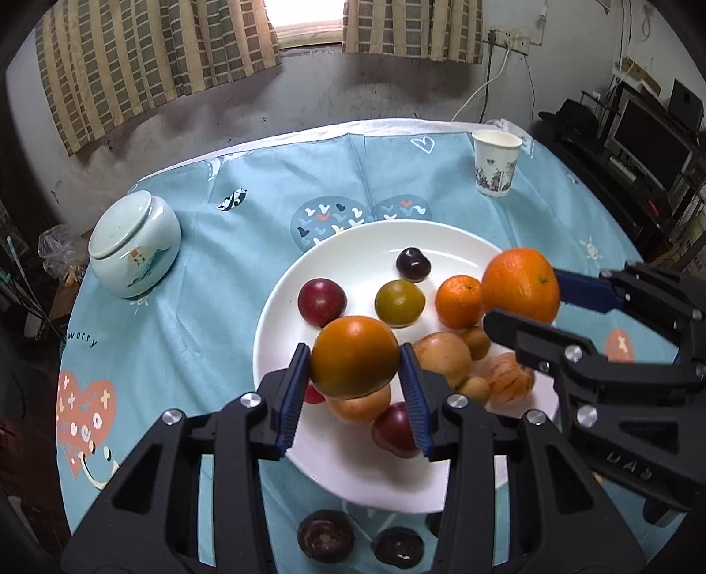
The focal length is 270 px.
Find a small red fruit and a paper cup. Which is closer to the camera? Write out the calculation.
Small red fruit: at (322, 301), depth ~ 20.9 cm
Paper cup: at (496, 148), depth ~ 27.8 cm
Depths: 20.9 < 27.8
Closer: small red fruit
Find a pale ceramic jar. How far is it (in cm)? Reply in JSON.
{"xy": [136, 239], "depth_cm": 22.2}
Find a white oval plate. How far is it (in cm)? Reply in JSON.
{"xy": [339, 455], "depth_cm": 16.5}
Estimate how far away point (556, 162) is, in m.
0.380
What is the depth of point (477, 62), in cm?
59.9
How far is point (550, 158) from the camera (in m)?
0.388
